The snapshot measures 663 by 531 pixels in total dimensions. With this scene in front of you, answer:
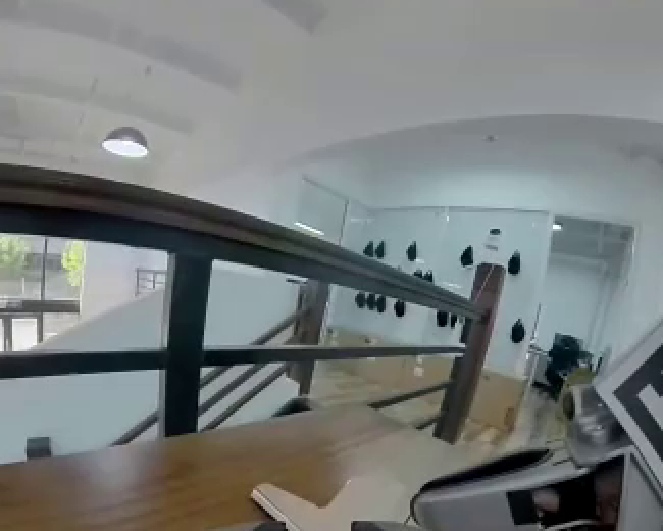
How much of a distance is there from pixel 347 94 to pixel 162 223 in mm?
2766

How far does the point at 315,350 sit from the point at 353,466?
383 mm

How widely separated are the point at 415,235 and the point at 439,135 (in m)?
2.197

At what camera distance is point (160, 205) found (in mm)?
404

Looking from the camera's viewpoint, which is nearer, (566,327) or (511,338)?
(511,338)

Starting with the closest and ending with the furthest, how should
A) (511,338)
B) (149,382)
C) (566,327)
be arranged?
(149,382) → (511,338) → (566,327)

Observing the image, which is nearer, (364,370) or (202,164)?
(364,370)

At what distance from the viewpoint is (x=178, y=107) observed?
4.577m

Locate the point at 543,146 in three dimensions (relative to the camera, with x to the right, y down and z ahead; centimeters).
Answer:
(235.7, -149.5, 327.5)

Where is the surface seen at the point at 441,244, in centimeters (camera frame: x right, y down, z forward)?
(142.3, -31.9, 405.0)

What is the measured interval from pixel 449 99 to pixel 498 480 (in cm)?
242.8

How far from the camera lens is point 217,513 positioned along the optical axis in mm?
185

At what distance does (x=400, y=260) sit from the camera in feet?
14.383

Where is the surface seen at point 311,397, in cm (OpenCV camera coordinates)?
(-19.0, 121.5, 268.8)

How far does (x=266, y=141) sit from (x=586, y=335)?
6.237 m

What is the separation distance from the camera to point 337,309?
4670mm

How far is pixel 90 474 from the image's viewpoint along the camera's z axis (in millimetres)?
190

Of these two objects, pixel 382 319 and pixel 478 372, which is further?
pixel 382 319

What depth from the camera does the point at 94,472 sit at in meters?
0.194

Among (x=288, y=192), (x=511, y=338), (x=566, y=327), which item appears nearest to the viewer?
(x=511, y=338)

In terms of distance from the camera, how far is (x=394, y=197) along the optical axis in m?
4.545

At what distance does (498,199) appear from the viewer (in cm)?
364.2

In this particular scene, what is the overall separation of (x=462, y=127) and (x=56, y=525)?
2476 mm
